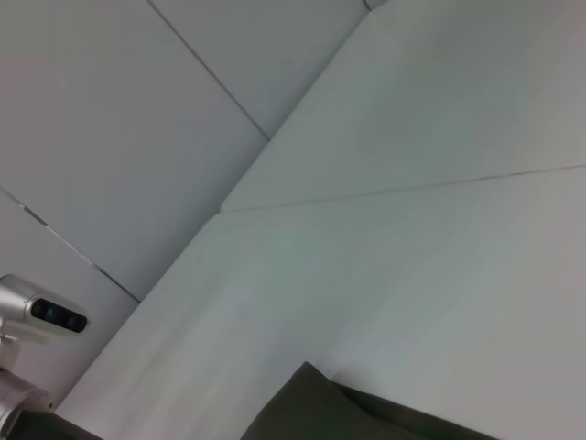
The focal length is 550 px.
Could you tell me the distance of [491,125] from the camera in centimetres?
61.6

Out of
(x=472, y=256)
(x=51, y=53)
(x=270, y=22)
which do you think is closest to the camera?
(x=472, y=256)

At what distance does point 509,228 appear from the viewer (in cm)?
47.8

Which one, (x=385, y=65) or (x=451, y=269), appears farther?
(x=385, y=65)

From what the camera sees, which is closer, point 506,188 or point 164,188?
point 506,188

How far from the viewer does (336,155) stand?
842 millimetres

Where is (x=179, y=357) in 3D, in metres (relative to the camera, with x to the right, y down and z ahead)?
(-0.152, 0.172, 0.708)

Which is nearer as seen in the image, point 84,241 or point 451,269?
point 451,269

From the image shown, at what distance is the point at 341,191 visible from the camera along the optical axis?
2.436ft

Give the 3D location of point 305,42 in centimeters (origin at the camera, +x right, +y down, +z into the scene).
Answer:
(1.5, -38.5, 119.2)

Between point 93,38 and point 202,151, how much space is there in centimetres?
26.8

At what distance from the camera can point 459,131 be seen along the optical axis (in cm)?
65.0

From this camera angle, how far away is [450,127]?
67.0cm

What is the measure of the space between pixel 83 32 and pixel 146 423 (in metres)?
0.647

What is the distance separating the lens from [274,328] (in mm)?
608

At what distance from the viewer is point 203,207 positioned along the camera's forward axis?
107.3 cm

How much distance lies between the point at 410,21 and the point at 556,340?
2.691ft

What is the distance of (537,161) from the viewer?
1.695 ft

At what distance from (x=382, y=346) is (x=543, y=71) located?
0.370m

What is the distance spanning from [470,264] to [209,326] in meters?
0.366

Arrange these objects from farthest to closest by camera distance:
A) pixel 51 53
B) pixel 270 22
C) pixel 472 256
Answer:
pixel 270 22, pixel 51 53, pixel 472 256

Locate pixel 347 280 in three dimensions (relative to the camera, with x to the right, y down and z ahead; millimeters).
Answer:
(51, 60, 582)

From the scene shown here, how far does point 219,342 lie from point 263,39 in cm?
69.5
